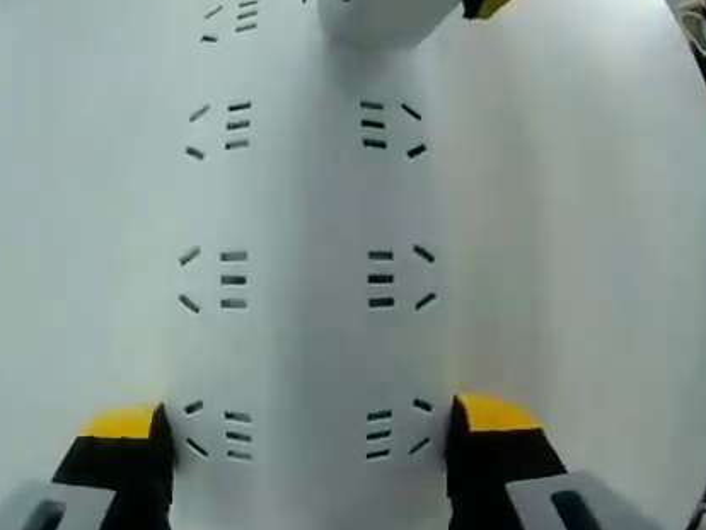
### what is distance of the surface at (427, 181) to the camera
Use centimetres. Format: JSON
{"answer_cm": 10.0}

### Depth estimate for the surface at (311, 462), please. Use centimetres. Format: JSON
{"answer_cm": 8.7}

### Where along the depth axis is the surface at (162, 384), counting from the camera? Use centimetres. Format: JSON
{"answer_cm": 9.1}

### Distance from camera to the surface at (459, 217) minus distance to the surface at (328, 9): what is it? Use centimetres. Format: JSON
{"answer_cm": 4.3}

